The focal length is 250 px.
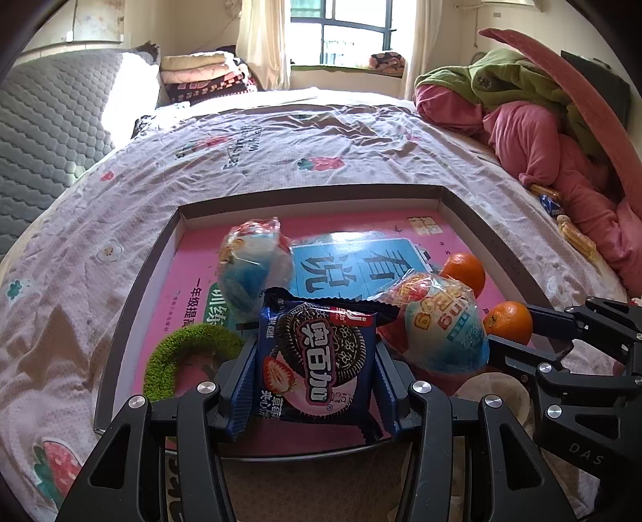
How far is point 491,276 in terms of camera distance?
0.18 metres

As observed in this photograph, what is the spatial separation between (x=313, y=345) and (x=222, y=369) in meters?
0.04

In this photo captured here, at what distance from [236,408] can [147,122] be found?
4.236ft

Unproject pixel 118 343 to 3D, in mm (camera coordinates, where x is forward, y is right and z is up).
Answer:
(116, -127, -43)

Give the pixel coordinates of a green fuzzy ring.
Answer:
(181,349)

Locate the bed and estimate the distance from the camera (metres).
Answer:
(281, 141), 0.424 metres

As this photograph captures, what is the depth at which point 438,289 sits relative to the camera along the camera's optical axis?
0.12 metres

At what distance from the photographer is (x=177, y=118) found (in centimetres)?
68.8

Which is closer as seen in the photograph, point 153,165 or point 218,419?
point 218,419

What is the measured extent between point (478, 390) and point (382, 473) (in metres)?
0.06

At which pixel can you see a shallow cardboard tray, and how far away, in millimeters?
[132, 305], 140 millimeters

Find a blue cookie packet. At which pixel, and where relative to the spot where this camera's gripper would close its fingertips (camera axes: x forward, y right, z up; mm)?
[317, 353], offset (-32, 0, 3)

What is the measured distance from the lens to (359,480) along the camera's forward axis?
9.2 cm

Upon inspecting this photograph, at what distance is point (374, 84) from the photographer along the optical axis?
2.08 m

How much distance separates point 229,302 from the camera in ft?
0.44

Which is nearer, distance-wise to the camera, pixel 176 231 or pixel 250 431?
pixel 250 431

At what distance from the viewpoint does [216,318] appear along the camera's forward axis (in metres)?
0.16

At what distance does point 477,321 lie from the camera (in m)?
0.10

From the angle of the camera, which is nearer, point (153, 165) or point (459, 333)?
point (459, 333)

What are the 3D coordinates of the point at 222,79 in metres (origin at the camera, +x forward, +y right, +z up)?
(1.190, -0.643, 1.324)

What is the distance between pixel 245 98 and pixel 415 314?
1.29 m
